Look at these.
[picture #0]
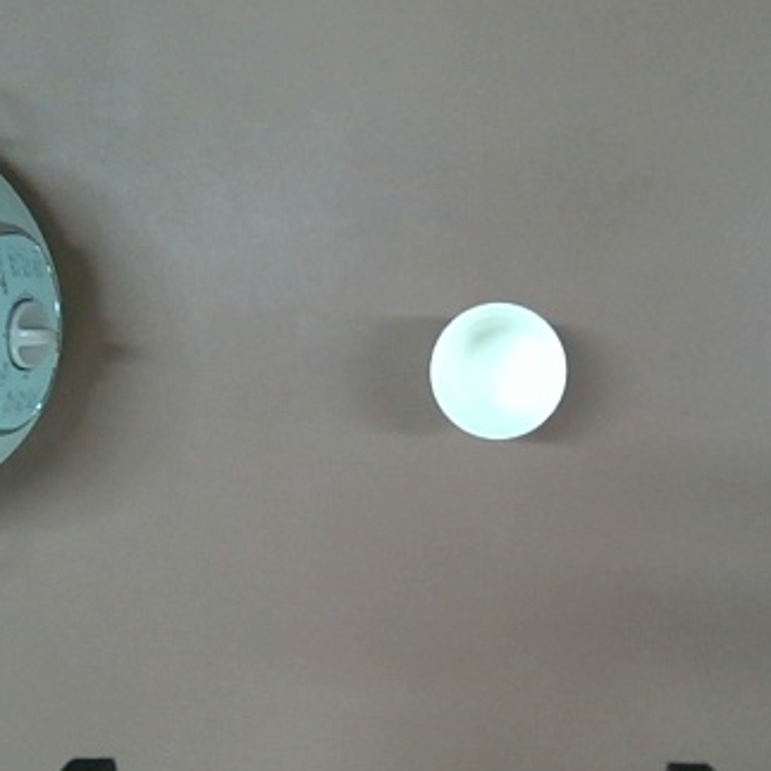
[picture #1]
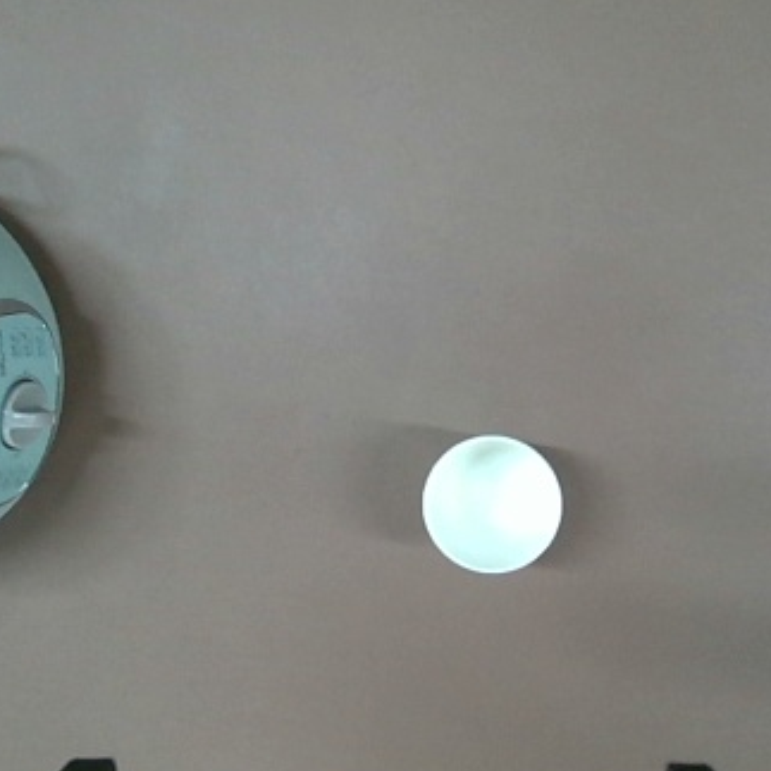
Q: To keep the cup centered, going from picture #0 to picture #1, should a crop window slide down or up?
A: down
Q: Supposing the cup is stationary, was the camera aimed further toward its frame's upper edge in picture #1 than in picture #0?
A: yes
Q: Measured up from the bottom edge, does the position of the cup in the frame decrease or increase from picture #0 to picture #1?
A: decrease
